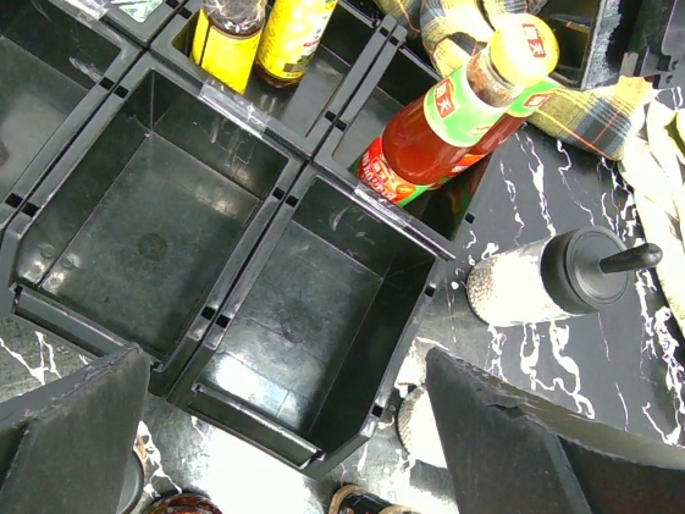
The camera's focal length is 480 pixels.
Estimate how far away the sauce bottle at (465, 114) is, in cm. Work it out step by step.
Real size ≈ 3.9 cm
Opposite edges: (435, 84), (484, 132)
Size in the image = √((484 − 435)² + (132 − 84)²) = 69 px
Distance = focal length × real size ÷ size in the image = 480 × 3.9 ÷ 69 = 27.1 cm
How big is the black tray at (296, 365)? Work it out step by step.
Real size ≈ 17.4 cm
Opposite edges: (253, 444), (382, 223)
Size in the image = √((382 − 253)² + (444 − 223)²) = 256 px
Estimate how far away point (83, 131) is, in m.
0.271
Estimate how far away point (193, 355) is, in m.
0.279
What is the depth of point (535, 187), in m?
0.468
